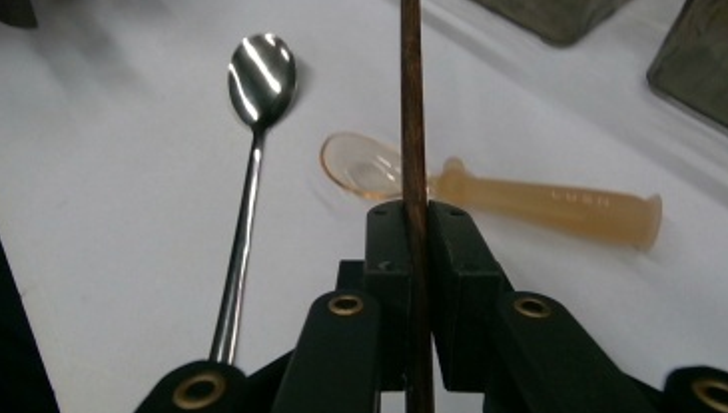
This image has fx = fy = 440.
What's the spatial distance between the metal spoon seen at (252, 164) and the point at (34, 164) in centimetres?
=> 12.4cm.
Estimate, in the real 3D scene, the distance from the orange plastic spoon seen at (547, 204) to the point at (487, 214). Report lengths in centimetres.
=> 2.4cm.
What depth would a depth sensor at the camera report for the metal spoon seen at (252, 164) in centimetres?
=> 20.5cm.
Can you measure the point at (625, 38) to the point at (280, 288) in centimetres?
=> 20.1cm.
So how far away from us is the point at (34, 164) in this picture in centimetres?
=> 23.0cm.
how far away is the point at (280, 288) from the camera in this shot
Report lengths in centimetres.
=> 17.1cm.
What's the range from the camera to the point at (625, 38) in centimetres?
=> 20.9cm.
Measure the point at (551, 164) to the point at (475, 210), straight line. Report lengths in centimetres.
=> 3.8cm.
